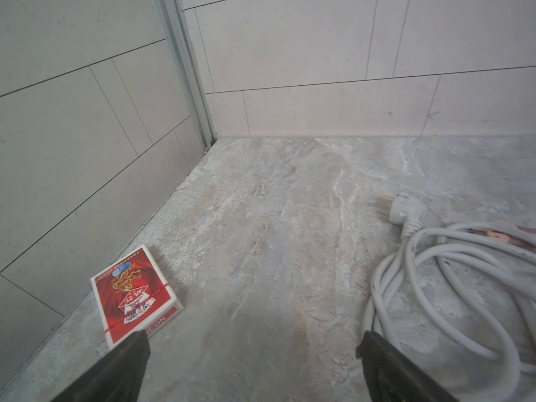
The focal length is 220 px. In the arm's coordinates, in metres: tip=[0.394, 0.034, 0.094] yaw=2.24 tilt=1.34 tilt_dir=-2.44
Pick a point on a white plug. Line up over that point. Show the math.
White plug: pixel (408, 210)
Going straight down, the gripper lands at: (275, 394)
Offset right in the picture: about 0.138 m
Offset up in the picture: about 0.123 m
Picture right, in the arm's axes = (cos(yaw), sin(yaw)) = (cos(2.24), sin(2.24)) = (-0.620, 0.784)
Picture up, in the arm's axes = (-sin(yaw), cos(yaw)) = (-0.784, -0.620)
Move = offset right * picture right + offset up * picture up = 0.138 * (-0.620, 0.784) + 0.123 * (-0.784, -0.620) = (-0.182, 0.032) m
Target = tip + move = (0.394, 0.034) + (-0.182, 0.032) = (0.212, 0.066) m
Distance to move = sqrt((-0.182)^2 + 0.032^2) = 0.185 m
Already lined up (within 0.02 m)? 0.185 >= 0.02, so no
